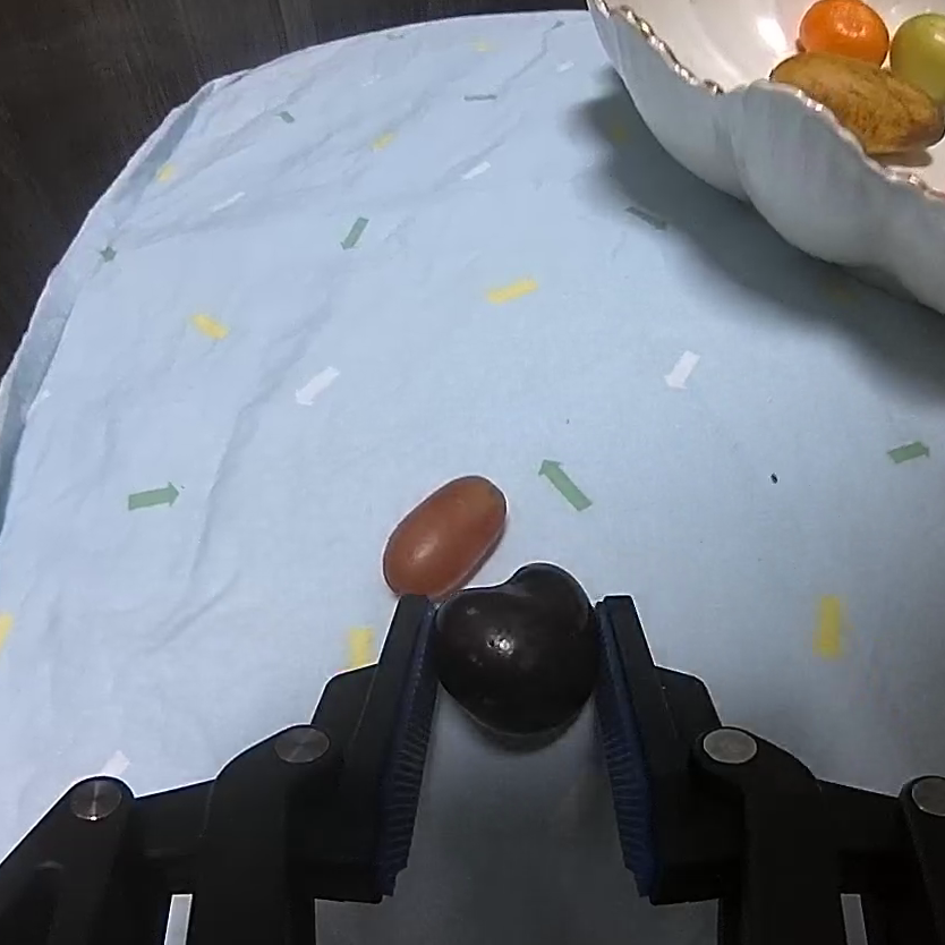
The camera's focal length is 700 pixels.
Prompt: What's the real length of the red-brown oval fruit at (450, 530), longest dimension?
(A) 30 mm
(B) 44 mm
(C) 66 mm
(D) 98 mm
Response: A

Prompt: narrower than 43 mm, the red-brown oval fruit at (450, 530)?
(A) No
(B) Yes
Response: B

Prompt: What is the Euclidean distance between the white scalloped bowl at (695, 34) and the red-brown oval fruit at (450, 530)?
(A) 540 mm
(B) 127 mm
(C) 262 mm
Response: C

Prompt: Say the depth of the red-brown oval fruit at (450, 530).
(A) 280 mm
(B) 68 mm
(C) 138 mm
Response: C

Prompt: Can you see whether the white scalloped bowl or the pale blue cloth is farther from the camera?
(A) the pale blue cloth
(B) the white scalloped bowl
Response: B

